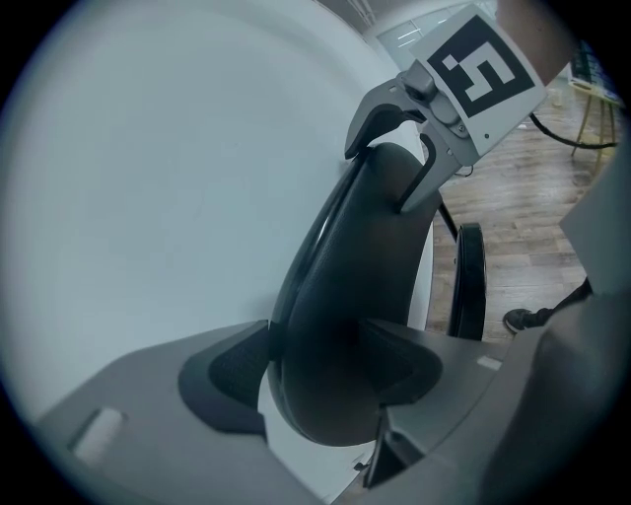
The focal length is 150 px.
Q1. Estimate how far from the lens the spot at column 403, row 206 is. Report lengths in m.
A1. The distance between the lens and the spot at column 403, row 206 is 0.128 m.

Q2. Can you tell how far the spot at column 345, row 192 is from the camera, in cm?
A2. Relative to the camera, the spot at column 345, row 192 sits at a depth of 10.9 cm.

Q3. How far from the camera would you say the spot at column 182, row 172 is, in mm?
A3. From the viewpoint of this photo, the spot at column 182, row 172 is 90 mm away.

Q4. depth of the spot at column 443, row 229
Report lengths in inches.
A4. The camera is separated from the spot at column 443, row 229 by 36.0 in.

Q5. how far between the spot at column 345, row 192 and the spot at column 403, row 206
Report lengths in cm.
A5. From the spot at column 345, row 192 to the spot at column 403, row 206 it is 6.4 cm.

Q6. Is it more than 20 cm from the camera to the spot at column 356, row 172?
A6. Nope.

